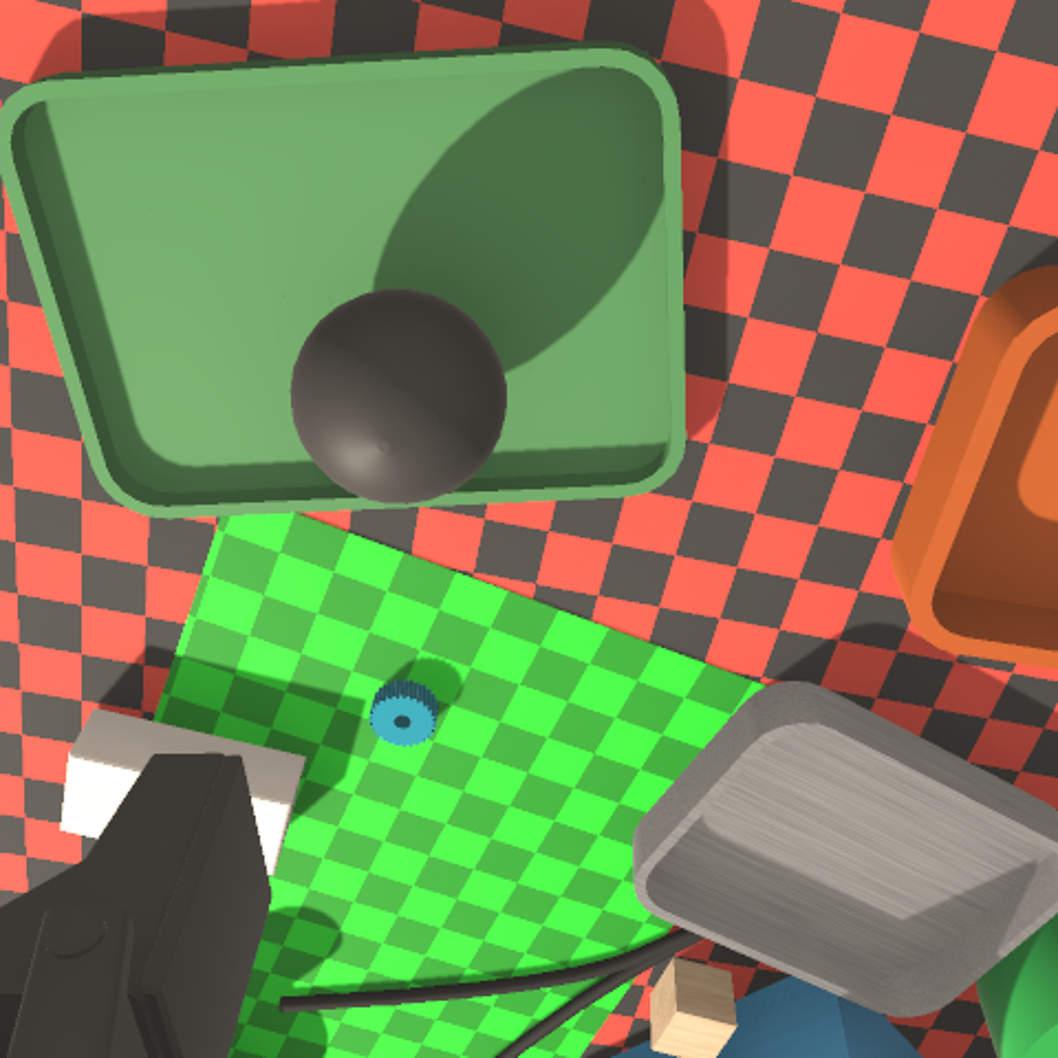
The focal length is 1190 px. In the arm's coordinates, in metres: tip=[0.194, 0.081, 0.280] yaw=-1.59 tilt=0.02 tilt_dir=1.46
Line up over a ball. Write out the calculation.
Ball: at (397, 395)
Going straight down, the gripper lands at: (635, 191)
Gap right in the image ≈ -0.059 m
Gap up in the image ≈ -0.034 m
Image right, in the arm's axes = (cos(yaw), sin(yaw)) = (cos(-1.59), sin(-1.59)) = (-0.019, -1.000)
Image up, in the arm's axes = (-sin(yaw), cos(yaw)) = (1.000, -0.019)
Move = gap right * image right + gap up * image up = -0.059 * (-0.019, -1.000) + (-0.034) * (1.000, -0.019) = (-0.033, 0.060) m
Goal = tip + move = (0.194, 0.081) + (-0.033, 0.060) = (0.161, 0.141) m
Length of the move = sqrt((-0.033)^2 + 0.060^2) = 0.068 m
Lined up to begin with (within 0.02 m)? 0.068 >= 0.02, so no
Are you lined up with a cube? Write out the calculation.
Cube: at (693, 1010)
Going straight down, the gripper lands at: (635, 191)
Gap right in the image ≈ 0.023 m
Gap up in the image ≈ -0.312 m
Image right, in the arm's axes = (cos(yaw), sin(yaw)) = (cos(-1.59), sin(-1.59)) = (-0.019, -1.000)
Image up, in the arm's axes = (-sin(yaw), cos(yaw)) = (1.000, -0.019)
Move = gap right * image right + gap up * image up = 0.023 * (-0.019, -1.000) + (-0.312) * (1.000, -0.019) = (-0.312, -0.017) m
Goal = tip + move = (0.194, 0.081) + (-0.312, -0.017) = (-0.118, 0.064) m
Length of the move = sqrt((-0.312)^2 + (-0.017)^2) = 0.312 m
Lined up (within 0.02 m)? 0.312 >= 0.02, so no
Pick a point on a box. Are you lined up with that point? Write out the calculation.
Box: at (131, 743)
Going straight down, the gripper lands at: (635, 191)
Gap right in the image ≈ -0.171 m
Gap up in the image ≈ -0.181 m
Image right, in the arm's axes = (cos(yaw), sin(yaw)) = (cos(-1.59), sin(-1.59)) = (-0.019, -1.000)
Image up, in the arm's axes = (-sin(yaw), cos(yaw)) = (1.000, -0.019)
Move = gap right * image right + gap up * image up = -0.171 * (-0.019, -1.000) + (-0.181) * (1.000, -0.019) = (-0.178, 0.174) m
Goal = tip + move = (0.194, 0.081) + (-0.178, 0.174) = (0.016, 0.255) m
Length of the move = sqrt((-0.178)^2 + 0.174^2) = 0.249 m
Lined up (within 0.02 m)? 0.249 >= 0.02, so no
